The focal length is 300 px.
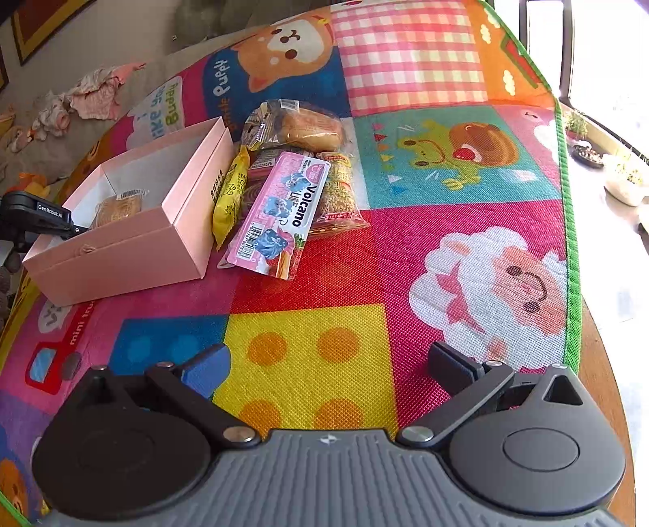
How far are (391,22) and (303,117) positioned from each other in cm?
20.8

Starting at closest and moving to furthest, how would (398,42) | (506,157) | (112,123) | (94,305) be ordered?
(94,305)
(506,157)
(398,42)
(112,123)

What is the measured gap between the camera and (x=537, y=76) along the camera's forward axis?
303 millimetres

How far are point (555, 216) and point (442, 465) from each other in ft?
0.818

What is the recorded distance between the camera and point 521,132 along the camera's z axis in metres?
0.284

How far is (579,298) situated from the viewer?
15.2cm

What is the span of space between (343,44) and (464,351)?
0.387 m

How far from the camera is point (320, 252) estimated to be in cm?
21.7

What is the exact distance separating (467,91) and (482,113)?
0.045m

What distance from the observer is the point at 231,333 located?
0.589 ft

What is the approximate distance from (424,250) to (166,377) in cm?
17.7

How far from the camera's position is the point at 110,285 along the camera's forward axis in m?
0.211

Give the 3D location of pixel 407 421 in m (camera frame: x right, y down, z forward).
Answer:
(0.037, 0.071, 0.128)

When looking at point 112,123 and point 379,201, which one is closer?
point 379,201

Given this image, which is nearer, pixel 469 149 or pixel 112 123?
pixel 469 149

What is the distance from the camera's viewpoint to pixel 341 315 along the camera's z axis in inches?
6.99

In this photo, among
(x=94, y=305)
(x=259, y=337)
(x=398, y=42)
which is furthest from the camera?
(x=398, y=42)

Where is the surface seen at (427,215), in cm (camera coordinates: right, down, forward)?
(7.7, -4.5, 22.9)

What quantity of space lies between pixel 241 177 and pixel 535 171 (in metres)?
0.296

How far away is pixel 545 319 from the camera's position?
14.9 cm

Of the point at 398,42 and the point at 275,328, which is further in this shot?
the point at 398,42

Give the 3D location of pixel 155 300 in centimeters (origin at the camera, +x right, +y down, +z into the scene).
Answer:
(-13.7, 2.2, 20.9)

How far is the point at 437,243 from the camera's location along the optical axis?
8.11 inches
